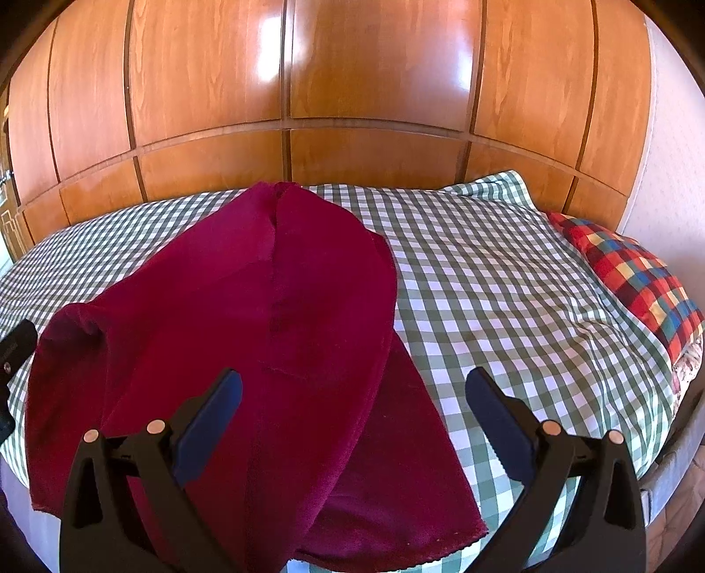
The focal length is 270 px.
Q1. Could you estimate how far the point at (489,190) is from the camera?
A1. Close to 0.508 metres.

Q2. depth from camera for pixel (470,302)
A2. It's roughly 0.266 metres from the lens.

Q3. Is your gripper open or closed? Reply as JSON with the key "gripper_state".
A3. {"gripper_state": "open"}

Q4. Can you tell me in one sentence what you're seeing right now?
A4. A dark red cloth lies loosely on a bed with a green and white checked cover, in front of a curved wooden headboard, with a multicoloured checked pillow at the right and my gripper's fingers at the bottom.

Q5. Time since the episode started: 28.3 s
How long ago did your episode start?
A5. 28.3 s

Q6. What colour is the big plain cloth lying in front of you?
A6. Dark red

